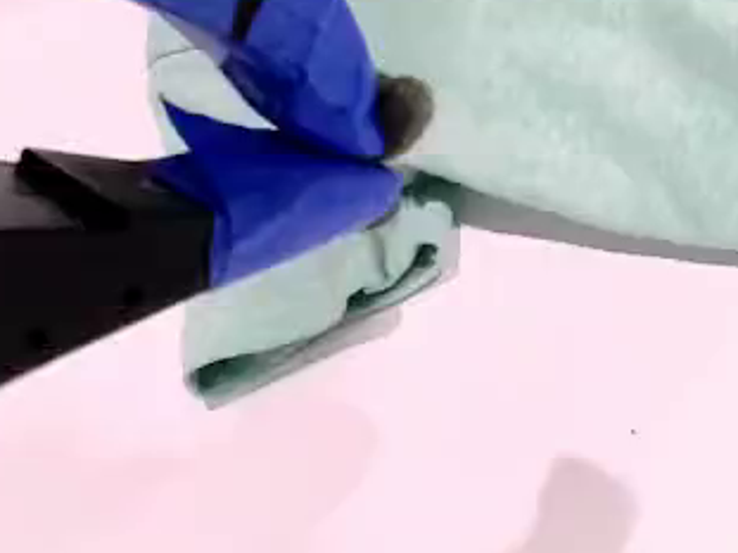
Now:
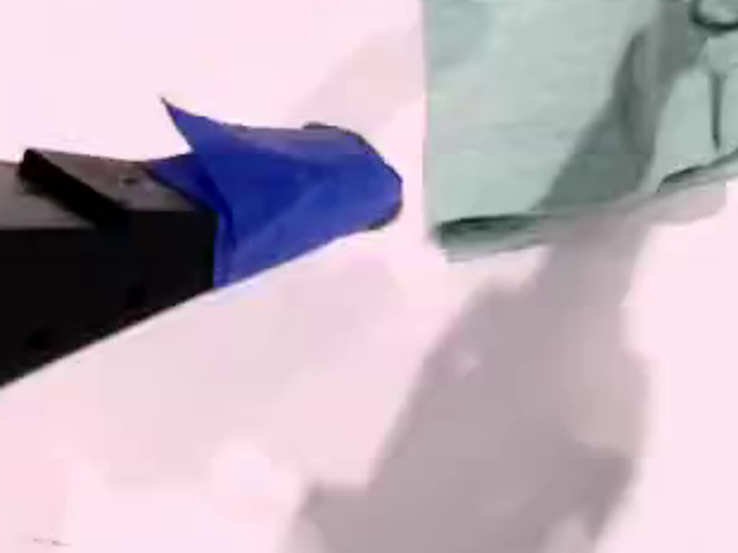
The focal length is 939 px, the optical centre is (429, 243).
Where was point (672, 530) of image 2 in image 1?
out of view
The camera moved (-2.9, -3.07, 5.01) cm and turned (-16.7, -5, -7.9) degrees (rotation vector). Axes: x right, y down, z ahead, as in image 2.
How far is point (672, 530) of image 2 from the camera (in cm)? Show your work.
Match in image 1: out of view, so can't triangulate
Depth by eye ≈ 11.6 cm
